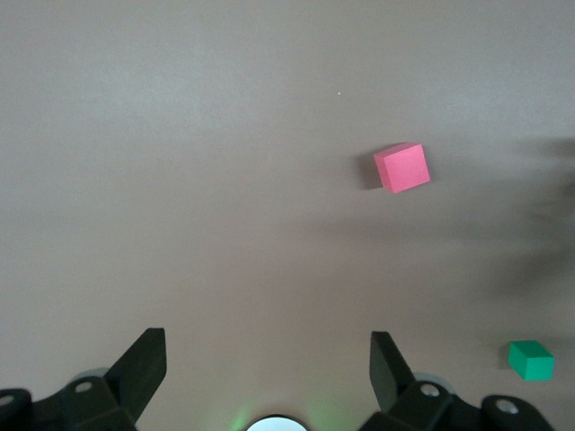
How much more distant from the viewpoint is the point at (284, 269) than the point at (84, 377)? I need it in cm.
52.4

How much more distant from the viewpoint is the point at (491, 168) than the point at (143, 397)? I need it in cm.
45.9

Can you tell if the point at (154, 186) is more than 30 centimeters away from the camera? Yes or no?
yes

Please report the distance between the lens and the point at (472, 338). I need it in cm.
67.0

